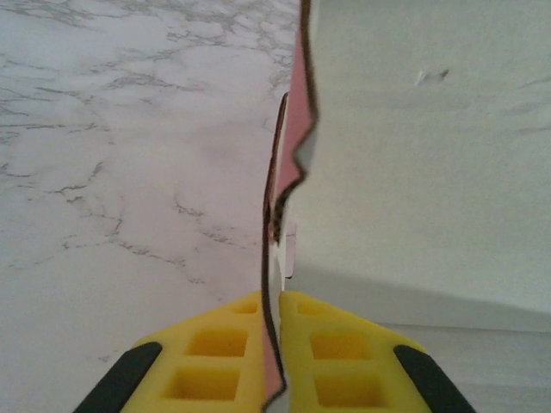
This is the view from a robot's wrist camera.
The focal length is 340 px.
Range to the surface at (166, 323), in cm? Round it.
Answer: 14 centimeters
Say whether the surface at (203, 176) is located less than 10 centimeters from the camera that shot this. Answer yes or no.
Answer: no
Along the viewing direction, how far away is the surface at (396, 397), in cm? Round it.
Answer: 5 centimeters
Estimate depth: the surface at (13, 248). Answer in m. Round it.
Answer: 0.14 meters
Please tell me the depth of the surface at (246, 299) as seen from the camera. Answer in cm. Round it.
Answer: 8 centimeters
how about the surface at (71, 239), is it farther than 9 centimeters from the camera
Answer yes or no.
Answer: yes
